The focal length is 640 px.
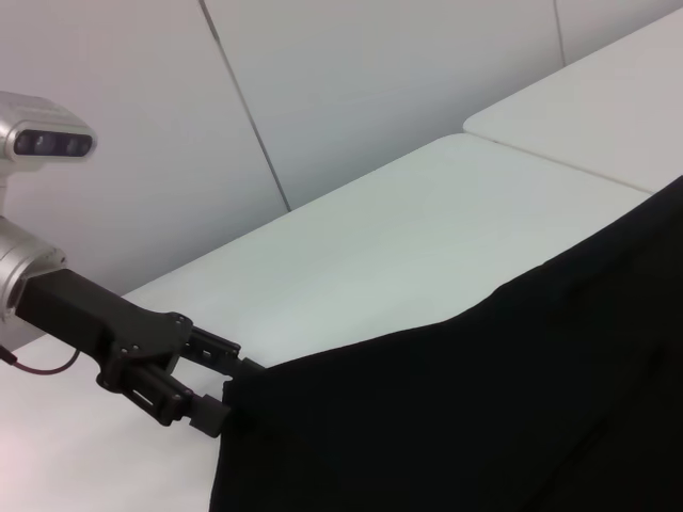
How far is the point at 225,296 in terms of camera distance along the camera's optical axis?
1.867 feet

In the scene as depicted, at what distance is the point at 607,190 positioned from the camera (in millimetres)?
515

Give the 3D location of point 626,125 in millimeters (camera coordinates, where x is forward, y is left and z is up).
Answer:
(595, -254, 121)

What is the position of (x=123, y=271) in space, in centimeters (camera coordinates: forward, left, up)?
(70.4, 24.3, -1.5)

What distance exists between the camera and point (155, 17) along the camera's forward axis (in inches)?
24.52

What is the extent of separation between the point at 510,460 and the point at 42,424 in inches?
13.94

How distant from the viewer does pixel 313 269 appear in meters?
0.560

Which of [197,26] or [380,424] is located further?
[197,26]

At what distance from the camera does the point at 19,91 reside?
2.000 ft

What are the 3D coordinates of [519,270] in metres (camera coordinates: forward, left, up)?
(0.463, -0.122, -0.009)

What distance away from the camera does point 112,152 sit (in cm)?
66.1

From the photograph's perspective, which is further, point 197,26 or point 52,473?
point 197,26

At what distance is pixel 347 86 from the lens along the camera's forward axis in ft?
2.355

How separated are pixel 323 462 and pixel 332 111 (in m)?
0.452

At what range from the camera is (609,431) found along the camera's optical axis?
326 mm

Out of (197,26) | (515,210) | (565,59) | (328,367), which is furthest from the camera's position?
(565,59)

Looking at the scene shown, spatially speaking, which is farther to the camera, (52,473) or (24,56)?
(24,56)

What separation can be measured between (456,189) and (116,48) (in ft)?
1.147

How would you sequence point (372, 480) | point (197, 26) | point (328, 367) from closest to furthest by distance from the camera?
point (372, 480) < point (328, 367) < point (197, 26)

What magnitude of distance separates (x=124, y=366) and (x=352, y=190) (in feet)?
1.192

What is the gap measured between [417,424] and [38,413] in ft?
1.024

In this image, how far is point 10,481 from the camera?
0.446m

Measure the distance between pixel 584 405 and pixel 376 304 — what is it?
180 mm
